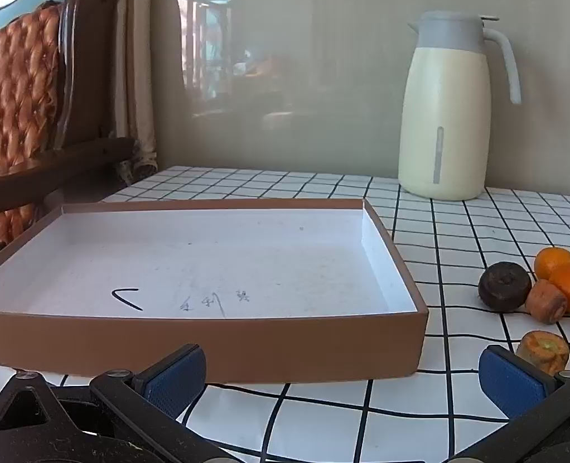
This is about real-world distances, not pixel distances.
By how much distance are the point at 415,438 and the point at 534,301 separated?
153mm

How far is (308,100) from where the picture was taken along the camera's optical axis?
27.62 inches

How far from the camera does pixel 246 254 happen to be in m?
0.393

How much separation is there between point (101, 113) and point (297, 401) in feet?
2.275

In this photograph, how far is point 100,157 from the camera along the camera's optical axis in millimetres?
661

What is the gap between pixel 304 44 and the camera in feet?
2.202

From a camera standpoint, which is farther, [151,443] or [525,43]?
[525,43]

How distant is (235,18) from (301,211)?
1.561 ft

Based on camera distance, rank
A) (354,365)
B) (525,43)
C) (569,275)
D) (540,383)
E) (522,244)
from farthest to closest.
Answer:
(525,43) → (522,244) → (569,275) → (354,365) → (540,383)

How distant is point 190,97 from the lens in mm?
765

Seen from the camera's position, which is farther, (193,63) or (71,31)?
(193,63)

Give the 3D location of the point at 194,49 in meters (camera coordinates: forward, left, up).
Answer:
(0.731, 0.181, 0.344)

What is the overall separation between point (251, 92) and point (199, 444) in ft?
2.367

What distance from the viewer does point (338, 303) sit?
0.312 meters

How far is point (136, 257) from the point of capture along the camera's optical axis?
39.2 centimetres

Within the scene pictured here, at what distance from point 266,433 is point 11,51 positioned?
0.838 meters

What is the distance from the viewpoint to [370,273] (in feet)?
1.163

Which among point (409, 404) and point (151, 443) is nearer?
point (151, 443)

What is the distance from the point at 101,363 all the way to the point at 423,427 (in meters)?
0.190

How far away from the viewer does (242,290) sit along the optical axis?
1.095ft

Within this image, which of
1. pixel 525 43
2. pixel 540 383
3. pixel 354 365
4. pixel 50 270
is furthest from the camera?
pixel 525 43

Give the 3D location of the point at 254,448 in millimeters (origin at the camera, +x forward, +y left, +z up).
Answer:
(189, 18, -108)

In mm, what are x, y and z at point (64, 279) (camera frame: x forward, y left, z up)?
(353, 209, -42)
